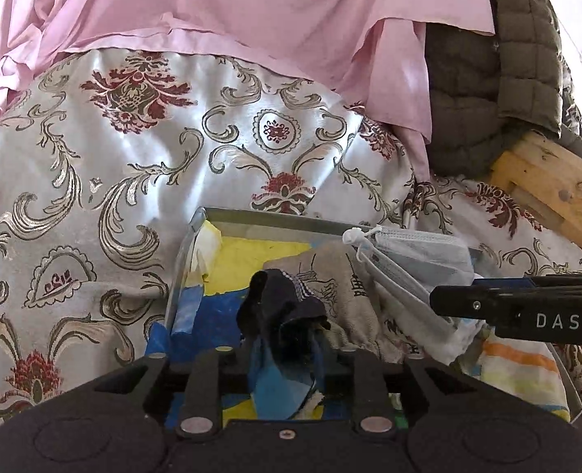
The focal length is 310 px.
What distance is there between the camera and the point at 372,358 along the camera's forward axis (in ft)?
0.296

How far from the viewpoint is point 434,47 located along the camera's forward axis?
49.7 centimetres

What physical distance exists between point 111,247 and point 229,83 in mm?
287

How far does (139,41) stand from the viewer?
376mm

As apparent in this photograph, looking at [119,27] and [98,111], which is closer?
[98,111]

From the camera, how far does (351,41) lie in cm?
62.5

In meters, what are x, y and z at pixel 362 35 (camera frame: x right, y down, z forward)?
(0.152, -0.433, 0.540)

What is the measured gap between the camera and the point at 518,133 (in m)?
0.476

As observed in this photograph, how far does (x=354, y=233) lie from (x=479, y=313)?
12.2cm

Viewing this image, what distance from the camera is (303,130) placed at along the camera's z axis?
14.82 inches

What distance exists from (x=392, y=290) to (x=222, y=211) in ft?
0.534

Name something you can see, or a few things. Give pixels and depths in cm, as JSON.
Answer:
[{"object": "bedspread", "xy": [120, 186], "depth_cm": 25.2}, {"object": "dark quilted jacket", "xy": [489, 104], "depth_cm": 47.3}]

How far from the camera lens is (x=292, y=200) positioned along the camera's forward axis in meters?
0.319

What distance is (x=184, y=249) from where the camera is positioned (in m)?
0.230

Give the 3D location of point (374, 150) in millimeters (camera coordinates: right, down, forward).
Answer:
(122, -129, 429)

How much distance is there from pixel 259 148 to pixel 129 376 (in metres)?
0.309

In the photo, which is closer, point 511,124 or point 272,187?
point 272,187
